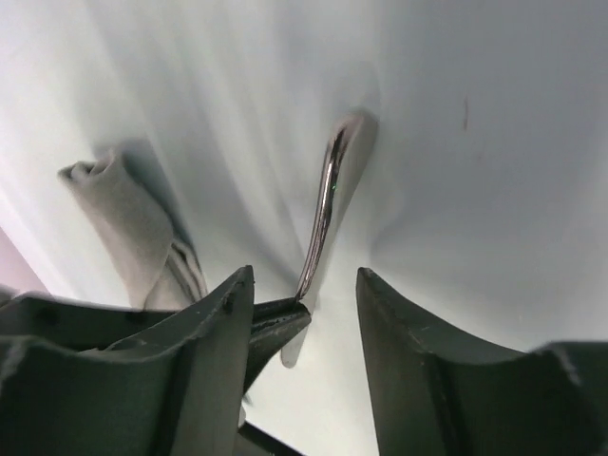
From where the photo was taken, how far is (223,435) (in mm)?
96

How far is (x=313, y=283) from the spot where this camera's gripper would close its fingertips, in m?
0.037

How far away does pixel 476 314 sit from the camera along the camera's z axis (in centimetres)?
13.7

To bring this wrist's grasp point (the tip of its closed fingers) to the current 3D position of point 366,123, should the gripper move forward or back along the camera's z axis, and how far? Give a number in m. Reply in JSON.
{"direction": "back", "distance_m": 0.028}

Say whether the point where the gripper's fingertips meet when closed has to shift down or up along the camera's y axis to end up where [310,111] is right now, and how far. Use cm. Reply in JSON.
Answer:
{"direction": "up", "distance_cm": 6.0}

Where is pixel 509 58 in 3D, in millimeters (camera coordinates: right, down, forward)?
(50, -42, 90)

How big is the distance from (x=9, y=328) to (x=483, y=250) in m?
0.154

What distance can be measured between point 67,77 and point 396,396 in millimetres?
258

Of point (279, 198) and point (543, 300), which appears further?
point (279, 198)

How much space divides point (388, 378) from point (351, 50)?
94mm

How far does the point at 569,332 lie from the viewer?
0.119 metres

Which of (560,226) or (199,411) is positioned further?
(560,226)

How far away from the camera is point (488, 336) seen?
0.139 metres

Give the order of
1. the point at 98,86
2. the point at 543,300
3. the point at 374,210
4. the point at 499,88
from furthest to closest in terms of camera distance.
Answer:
the point at 98,86
the point at 374,210
the point at 543,300
the point at 499,88

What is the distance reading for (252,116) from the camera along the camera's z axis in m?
0.152

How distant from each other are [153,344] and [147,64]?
0.151m

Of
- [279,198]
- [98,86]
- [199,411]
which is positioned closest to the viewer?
[199,411]

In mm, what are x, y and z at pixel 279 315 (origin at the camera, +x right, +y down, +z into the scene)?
(-14, 41, 179)

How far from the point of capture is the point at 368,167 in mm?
132

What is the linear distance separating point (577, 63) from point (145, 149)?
0.671 ft

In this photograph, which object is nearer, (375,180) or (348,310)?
(375,180)

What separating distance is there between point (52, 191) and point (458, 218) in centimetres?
39.0

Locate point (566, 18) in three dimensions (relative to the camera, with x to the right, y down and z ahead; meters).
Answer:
(0.057, -0.047, 0.081)

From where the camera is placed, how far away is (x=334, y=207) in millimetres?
149

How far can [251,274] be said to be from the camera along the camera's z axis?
136 mm

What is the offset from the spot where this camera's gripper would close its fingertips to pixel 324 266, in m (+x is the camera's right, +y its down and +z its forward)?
(0.009, 0.000, 0.025)

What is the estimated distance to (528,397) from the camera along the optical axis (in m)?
0.039
